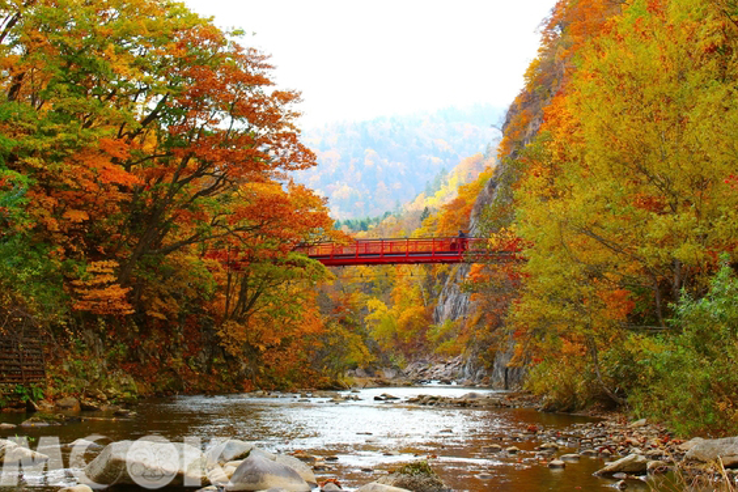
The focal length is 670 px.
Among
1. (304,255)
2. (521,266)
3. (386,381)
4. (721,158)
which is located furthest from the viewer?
(386,381)

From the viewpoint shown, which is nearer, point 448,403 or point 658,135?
point 658,135

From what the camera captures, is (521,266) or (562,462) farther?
(521,266)

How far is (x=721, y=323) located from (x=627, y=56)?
5814mm

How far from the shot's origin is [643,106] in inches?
481

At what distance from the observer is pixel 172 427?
11.0m

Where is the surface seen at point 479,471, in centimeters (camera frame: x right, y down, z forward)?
(118, 242, 720)

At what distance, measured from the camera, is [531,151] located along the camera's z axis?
68.5 feet

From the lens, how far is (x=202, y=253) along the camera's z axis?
74.4 ft

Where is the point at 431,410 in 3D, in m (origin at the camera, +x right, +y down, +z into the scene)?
(1.59, 4.19, 17.17)

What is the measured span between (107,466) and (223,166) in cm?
1237

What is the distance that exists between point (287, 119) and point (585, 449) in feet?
39.3

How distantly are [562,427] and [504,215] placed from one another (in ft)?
40.2

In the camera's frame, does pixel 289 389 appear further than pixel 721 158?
Yes

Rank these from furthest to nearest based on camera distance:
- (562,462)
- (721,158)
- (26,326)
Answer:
(26,326) → (721,158) → (562,462)

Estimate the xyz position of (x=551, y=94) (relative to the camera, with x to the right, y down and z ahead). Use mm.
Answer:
(9648, -7987, 35421)

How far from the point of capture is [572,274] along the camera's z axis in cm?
1262

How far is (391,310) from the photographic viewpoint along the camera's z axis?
212ft

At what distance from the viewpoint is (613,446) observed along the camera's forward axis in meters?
8.89

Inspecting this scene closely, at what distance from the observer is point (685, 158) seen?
1113 centimetres

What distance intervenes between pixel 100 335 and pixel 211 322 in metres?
6.76

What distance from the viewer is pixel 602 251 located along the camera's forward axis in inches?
494

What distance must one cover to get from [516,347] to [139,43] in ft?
54.7
